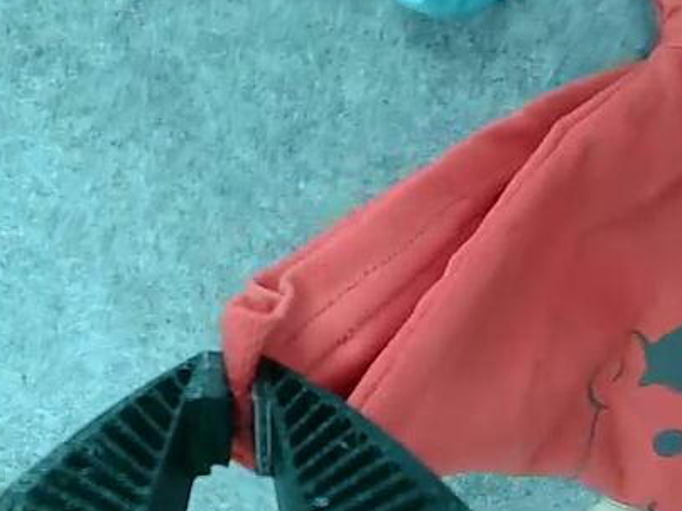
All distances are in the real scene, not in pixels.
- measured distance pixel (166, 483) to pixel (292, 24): 177 mm
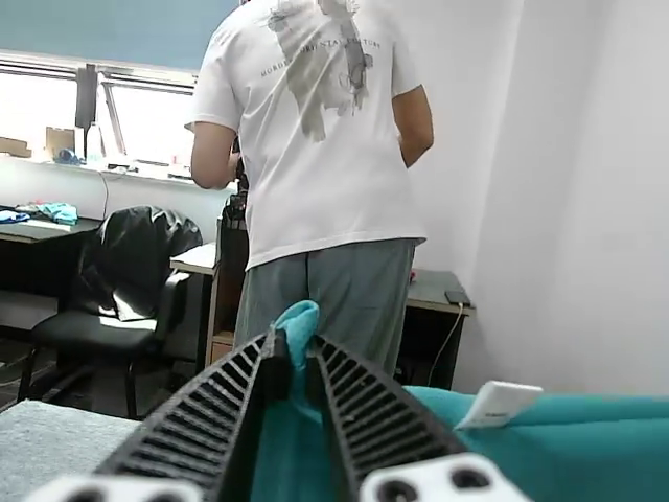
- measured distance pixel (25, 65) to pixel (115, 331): 1696 mm
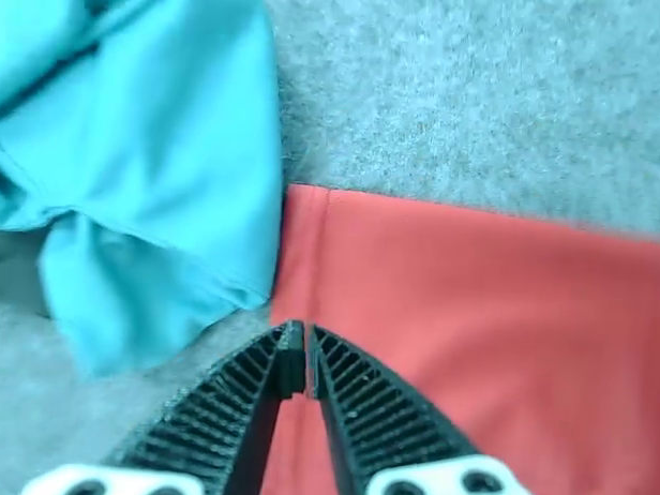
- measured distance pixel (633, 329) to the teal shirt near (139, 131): 212 mm
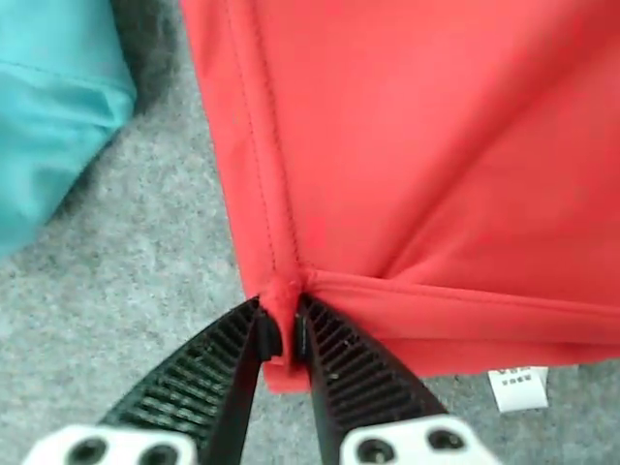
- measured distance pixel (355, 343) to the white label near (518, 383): 64 mm
